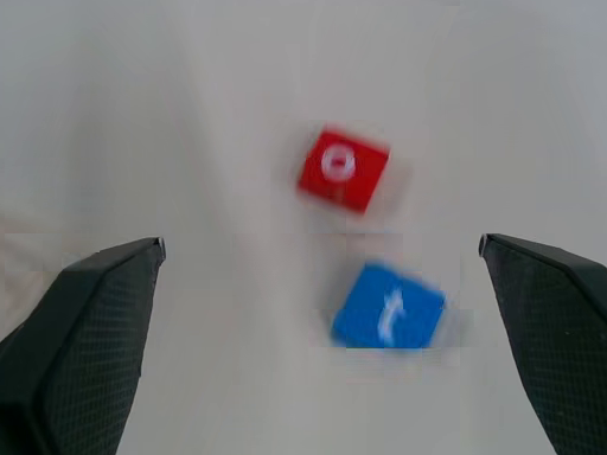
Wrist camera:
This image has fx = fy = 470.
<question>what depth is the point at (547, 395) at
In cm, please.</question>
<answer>7.9</answer>
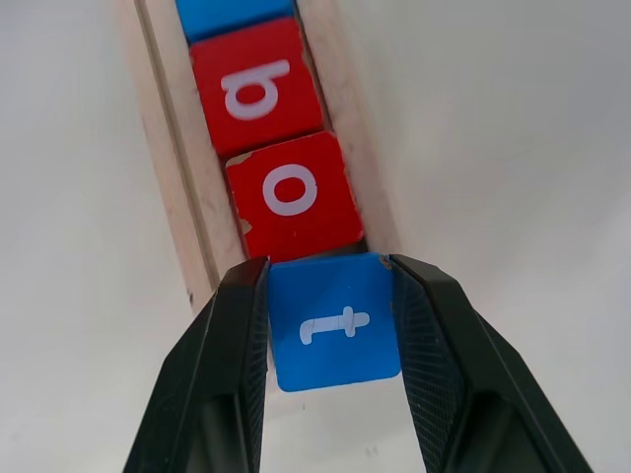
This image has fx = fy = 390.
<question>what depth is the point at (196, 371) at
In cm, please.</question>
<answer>6.1</answer>
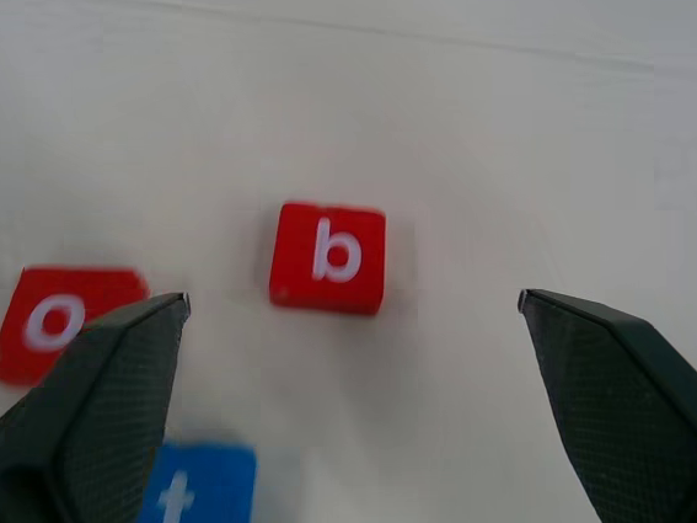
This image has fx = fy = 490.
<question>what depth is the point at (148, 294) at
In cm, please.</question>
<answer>14.2</answer>
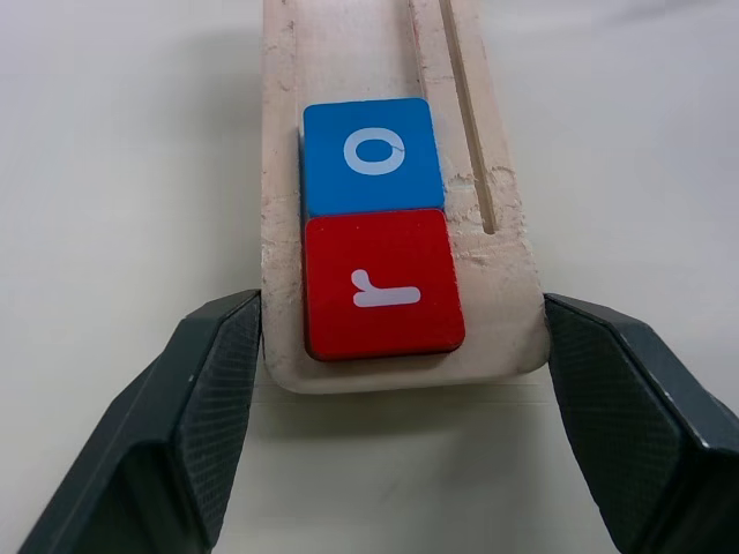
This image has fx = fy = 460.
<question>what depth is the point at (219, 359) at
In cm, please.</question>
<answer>7.1</answer>
